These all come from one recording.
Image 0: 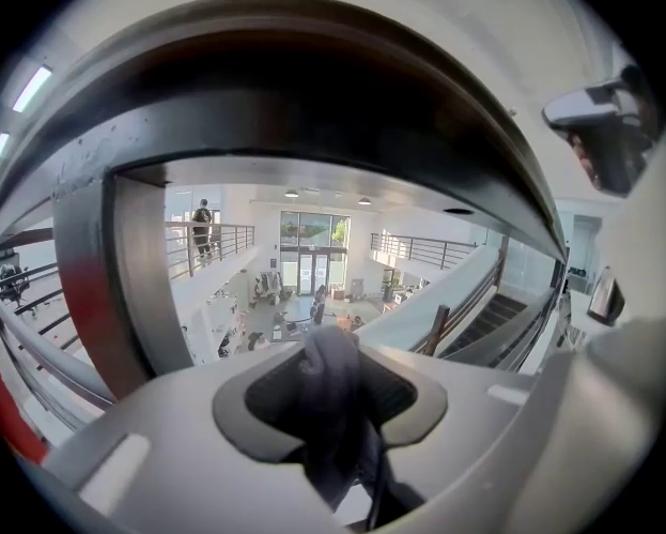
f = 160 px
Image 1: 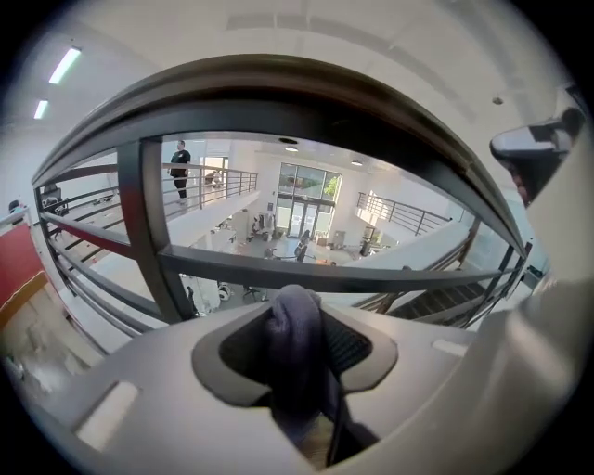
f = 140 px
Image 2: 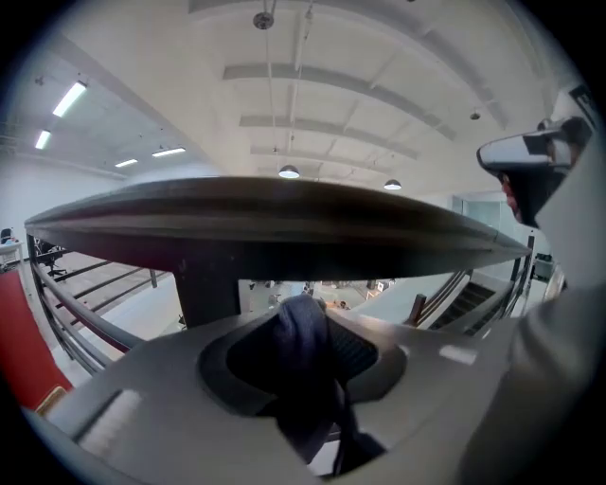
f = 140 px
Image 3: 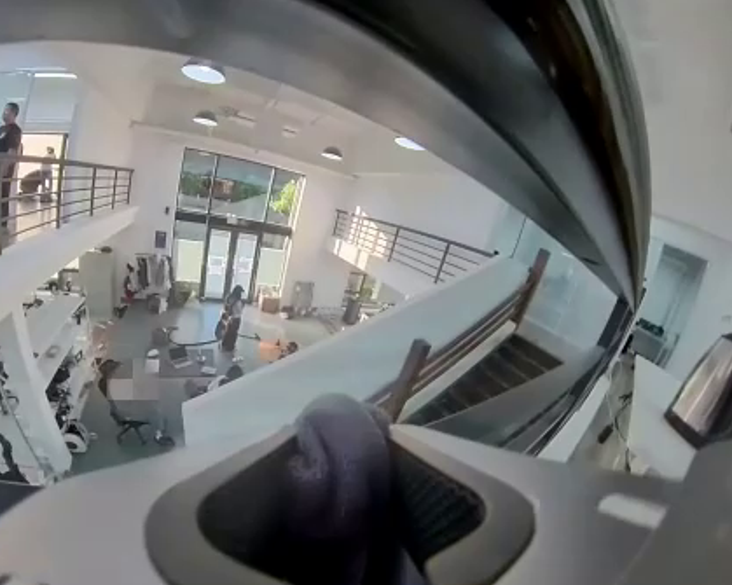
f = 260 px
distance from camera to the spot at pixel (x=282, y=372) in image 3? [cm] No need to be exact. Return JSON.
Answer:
{"value_cm": 182}
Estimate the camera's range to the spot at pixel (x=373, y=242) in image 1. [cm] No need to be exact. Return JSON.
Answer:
{"value_cm": 806}
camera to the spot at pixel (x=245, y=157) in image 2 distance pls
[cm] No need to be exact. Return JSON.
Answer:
{"value_cm": 393}
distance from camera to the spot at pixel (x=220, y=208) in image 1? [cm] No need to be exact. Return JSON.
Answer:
{"value_cm": 284}
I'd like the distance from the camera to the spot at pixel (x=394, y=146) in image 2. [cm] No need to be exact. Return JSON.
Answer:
{"value_cm": 324}
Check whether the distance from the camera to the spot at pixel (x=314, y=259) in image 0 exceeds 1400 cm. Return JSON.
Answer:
{"value": false}
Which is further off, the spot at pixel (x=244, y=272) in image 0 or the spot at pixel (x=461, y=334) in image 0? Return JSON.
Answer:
{"value": "spot at pixel (x=244, y=272) in image 0"}
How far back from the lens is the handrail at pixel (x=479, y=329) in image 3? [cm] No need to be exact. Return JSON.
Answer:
{"value_cm": 298}
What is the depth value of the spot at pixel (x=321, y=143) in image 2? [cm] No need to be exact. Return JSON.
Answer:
{"value_cm": 376}
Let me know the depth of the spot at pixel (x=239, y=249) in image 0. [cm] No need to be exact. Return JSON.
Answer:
{"value_cm": 473}
